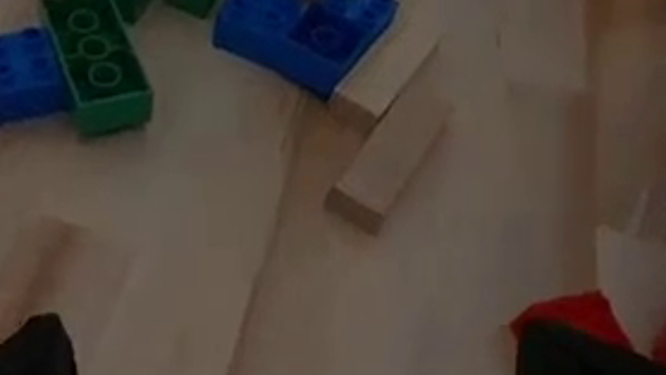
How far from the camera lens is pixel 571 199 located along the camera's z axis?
366 mm

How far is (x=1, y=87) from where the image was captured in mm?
299

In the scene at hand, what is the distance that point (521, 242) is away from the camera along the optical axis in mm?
344

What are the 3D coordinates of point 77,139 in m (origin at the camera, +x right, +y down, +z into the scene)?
(-0.108, -0.020, 0.317)

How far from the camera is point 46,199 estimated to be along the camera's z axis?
0.297 m

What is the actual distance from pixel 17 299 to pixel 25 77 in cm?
9.3

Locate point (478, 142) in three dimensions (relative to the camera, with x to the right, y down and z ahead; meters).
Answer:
(0.066, -0.021, 0.372)

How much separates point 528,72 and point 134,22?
0.649 feet

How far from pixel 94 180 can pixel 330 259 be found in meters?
0.101

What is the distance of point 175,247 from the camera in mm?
299

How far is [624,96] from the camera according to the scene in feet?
1.363

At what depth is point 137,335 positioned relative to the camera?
0.901 ft

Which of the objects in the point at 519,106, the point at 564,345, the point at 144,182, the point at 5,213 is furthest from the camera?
the point at 519,106

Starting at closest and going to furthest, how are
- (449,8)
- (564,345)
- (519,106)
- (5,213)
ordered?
(564,345), (5,213), (519,106), (449,8)

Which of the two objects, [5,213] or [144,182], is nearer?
[5,213]

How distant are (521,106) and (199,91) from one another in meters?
0.158

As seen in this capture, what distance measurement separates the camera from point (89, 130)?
1.021 feet

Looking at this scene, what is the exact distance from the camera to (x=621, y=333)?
30.4 centimetres

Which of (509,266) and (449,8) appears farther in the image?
(449,8)

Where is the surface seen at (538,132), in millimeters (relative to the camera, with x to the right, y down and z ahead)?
(96, -26, 385)

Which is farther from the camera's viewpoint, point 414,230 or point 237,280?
point 414,230

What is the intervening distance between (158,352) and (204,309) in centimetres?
2.4

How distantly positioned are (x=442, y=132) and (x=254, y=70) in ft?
0.303
